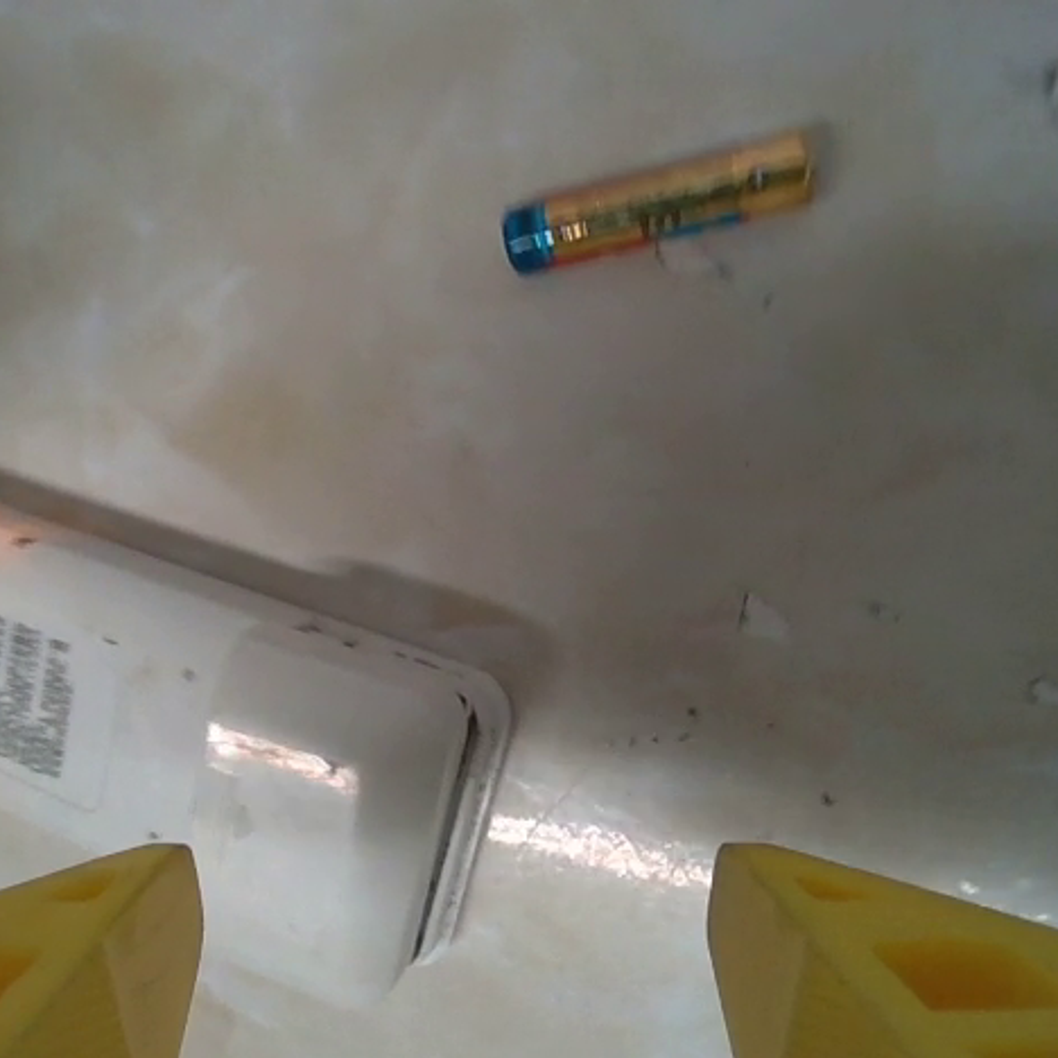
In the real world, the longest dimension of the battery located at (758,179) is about 42 mm.
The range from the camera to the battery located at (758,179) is 118 mm.
